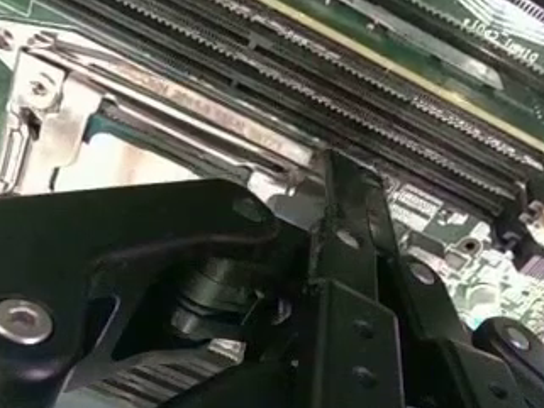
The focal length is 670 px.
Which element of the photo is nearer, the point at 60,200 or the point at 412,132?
the point at 60,200

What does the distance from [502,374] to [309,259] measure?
0.122ft

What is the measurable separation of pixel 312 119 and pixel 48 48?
0.212 feet

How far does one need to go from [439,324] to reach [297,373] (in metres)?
0.035

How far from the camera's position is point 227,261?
0.108m

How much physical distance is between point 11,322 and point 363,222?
75 mm

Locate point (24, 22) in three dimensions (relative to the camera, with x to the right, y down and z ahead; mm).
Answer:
(-58, -43, 161)

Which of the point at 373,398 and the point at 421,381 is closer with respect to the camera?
the point at 373,398

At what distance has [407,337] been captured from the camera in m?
0.106

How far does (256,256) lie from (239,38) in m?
0.061

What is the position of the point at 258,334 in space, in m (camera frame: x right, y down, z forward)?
(-0.002, 0.022, 0.112)

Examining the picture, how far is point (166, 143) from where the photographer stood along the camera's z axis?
0.556 ft

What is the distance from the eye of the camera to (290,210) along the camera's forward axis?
0.144 m

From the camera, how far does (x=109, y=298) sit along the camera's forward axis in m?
0.092

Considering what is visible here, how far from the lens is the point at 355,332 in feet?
0.294

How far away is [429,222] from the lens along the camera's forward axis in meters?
0.175

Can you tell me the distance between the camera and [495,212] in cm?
16.3

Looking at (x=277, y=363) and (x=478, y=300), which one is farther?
(x=478, y=300)

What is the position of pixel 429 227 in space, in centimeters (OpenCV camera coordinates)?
(4.2, 0.6, 17.5)

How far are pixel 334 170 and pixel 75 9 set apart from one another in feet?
0.225

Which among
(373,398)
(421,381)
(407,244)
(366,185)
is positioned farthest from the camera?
(407,244)

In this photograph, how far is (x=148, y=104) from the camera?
6.50 inches

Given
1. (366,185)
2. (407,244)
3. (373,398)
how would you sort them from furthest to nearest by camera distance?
(407,244) > (366,185) > (373,398)
